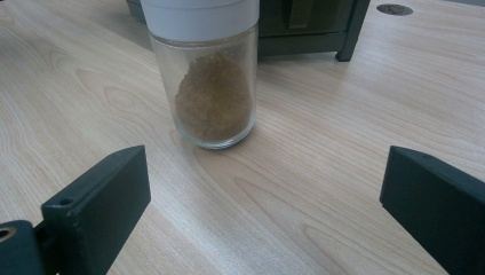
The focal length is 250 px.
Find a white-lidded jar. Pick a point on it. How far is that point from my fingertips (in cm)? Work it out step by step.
Where the fingertips would meet: pixel (261, 156), depth ≈ 11.2 cm
White-lidded jar: pixel (203, 30), depth ≈ 10.6 cm
Forward = object depth − fingertip depth = 10.6 − 11.2 = -0.6 cm
Right of the fingertips ≈ -2.6 cm
Down from the fingertips ≈ -5.5 cm
Total distance = √(forward² + right² + down²) = √((-0.6)² + (-2.6)² + (-5.5)²) = 6.1 cm
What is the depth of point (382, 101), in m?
0.203
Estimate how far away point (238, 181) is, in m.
0.151
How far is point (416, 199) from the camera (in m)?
0.077
